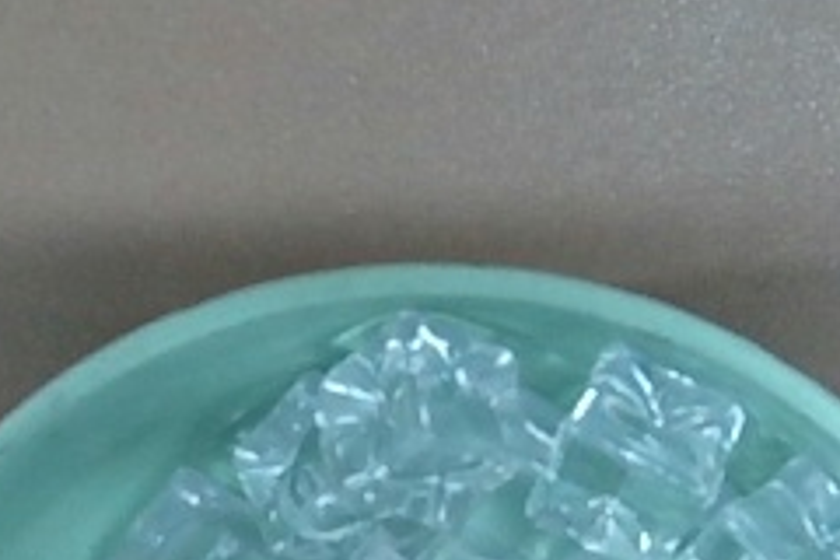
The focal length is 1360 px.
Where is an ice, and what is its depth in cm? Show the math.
Location: (645, 442)
Edge pixels: (563, 425), (713, 500)
Apparent size = sqrt((713 - 563)^2 + (500 - 425)^2) = 168 px
True size: about 2.1 cm
Distance = focal length * true size / apparent size = 1360 * 2.1 / 168 = 17.0 cm
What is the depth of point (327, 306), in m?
0.14
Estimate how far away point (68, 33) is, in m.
0.19
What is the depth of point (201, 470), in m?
0.17
